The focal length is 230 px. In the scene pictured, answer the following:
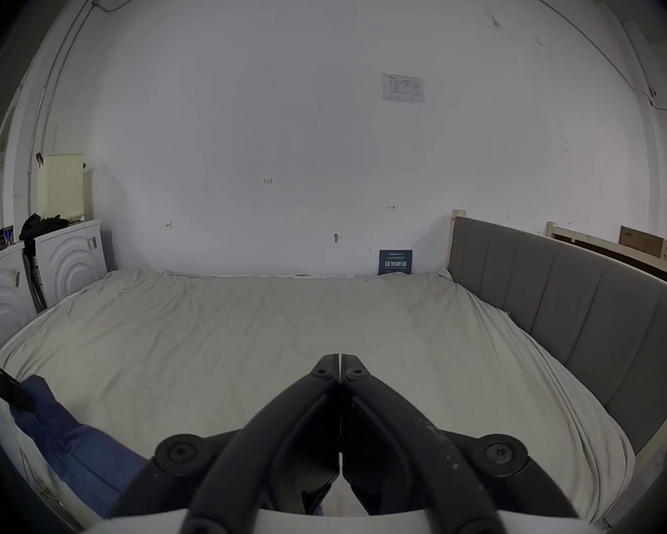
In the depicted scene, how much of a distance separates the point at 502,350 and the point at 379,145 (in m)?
0.985

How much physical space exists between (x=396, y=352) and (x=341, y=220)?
0.726 meters

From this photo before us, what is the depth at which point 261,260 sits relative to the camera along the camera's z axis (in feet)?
3.785

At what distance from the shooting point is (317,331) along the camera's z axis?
63.6 centimetres

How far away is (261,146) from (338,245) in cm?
63.1

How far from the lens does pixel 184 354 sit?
0.488m

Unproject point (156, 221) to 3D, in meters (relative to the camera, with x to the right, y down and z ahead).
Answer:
(-1.061, -0.255, 1.094)

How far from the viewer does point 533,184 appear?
3.273ft

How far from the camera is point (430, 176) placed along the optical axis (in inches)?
40.38

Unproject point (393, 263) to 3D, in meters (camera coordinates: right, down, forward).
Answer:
(0.312, -0.017, 1.158)

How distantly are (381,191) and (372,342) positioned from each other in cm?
75.0

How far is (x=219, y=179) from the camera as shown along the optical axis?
1032 millimetres

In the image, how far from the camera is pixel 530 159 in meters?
0.951

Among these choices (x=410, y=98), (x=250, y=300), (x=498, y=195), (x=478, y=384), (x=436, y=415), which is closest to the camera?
(x=436, y=415)

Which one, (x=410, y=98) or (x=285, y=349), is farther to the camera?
(x=410, y=98)

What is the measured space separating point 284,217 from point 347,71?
32.16 inches

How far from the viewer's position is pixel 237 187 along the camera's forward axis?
1.047 metres

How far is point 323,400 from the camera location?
75mm

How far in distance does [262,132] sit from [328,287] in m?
0.813

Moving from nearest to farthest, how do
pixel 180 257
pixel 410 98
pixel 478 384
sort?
pixel 478 384, pixel 410 98, pixel 180 257

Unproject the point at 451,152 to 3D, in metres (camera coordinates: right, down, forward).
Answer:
(0.605, -0.590, 0.982)

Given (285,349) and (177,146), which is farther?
(177,146)

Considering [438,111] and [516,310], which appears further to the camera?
[438,111]
